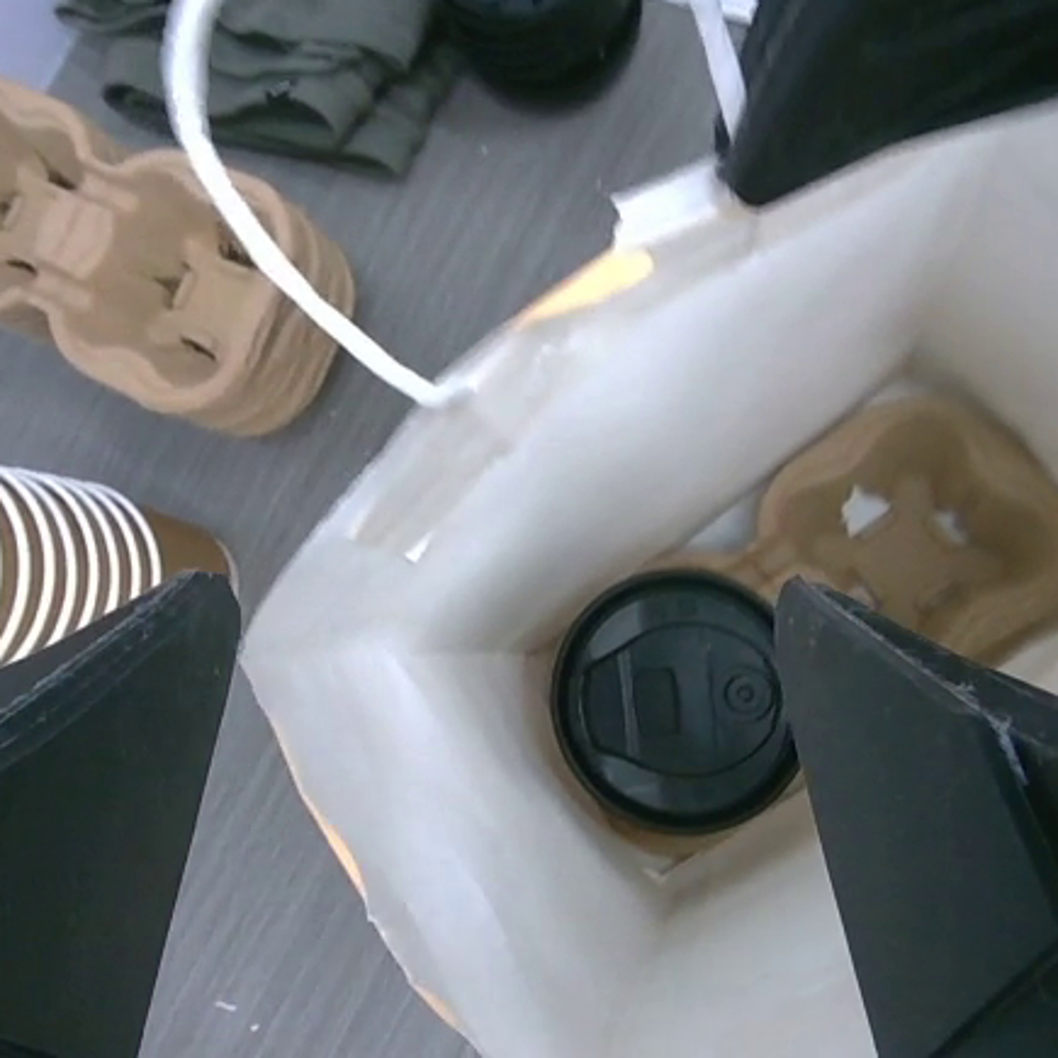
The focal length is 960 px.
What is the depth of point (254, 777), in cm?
47.0
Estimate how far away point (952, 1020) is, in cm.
9.1
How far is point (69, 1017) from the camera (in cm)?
9.5
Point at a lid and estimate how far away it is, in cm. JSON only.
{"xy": [665, 699], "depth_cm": 31.0}
